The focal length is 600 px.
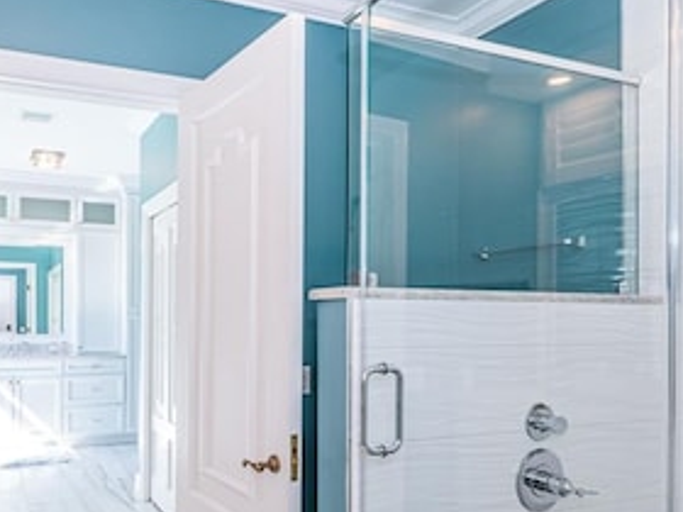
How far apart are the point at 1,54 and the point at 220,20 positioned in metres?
0.89

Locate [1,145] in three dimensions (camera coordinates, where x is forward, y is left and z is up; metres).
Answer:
(4.52, 2.76, 0.91)

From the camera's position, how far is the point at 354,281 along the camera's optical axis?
2155 mm

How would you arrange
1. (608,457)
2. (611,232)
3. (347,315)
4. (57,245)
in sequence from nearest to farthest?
(347,315), (608,457), (611,232), (57,245)

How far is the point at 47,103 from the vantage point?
3.76m

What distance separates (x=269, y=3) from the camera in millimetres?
2634

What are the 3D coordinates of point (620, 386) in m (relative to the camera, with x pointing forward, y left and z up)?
(2.03, -0.80, -0.41)

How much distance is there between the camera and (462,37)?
8.70ft

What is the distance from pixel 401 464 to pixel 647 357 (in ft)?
2.62

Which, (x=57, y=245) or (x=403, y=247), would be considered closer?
(x=403, y=247)

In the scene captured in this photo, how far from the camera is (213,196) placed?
2095mm

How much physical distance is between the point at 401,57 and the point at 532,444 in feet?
4.87

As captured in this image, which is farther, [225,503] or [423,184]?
[423,184]

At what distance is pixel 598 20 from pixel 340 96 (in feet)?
3.08

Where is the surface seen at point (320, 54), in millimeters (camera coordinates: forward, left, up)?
(2676, 127, 820)

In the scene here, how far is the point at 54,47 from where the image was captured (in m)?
2.13

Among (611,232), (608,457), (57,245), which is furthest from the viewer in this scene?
(57,245)

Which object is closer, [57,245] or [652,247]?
[652,247]

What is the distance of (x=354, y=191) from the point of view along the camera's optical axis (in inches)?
93.8

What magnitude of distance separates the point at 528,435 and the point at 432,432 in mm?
338

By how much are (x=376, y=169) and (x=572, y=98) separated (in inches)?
29.9

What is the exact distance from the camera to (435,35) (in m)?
2.63

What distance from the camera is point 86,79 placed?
2171 mm
